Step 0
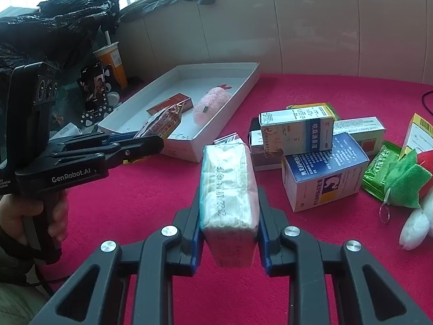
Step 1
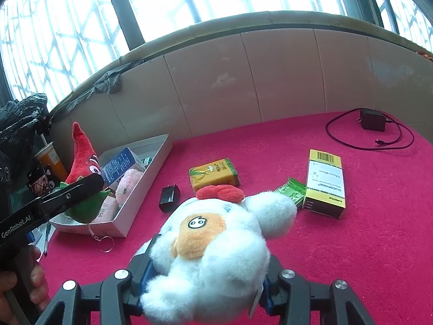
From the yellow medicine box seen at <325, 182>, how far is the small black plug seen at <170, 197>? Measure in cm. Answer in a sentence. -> The real-world distance between the yellow medicine box seen at <325, 182> and the small black plug seen at <170, 197> is approximately 23.5 cm.
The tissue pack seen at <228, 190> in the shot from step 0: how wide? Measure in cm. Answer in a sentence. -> The real width of the tissue pack seen at <228, 190> in the shot from step 0 is roughly 2.6 cm.
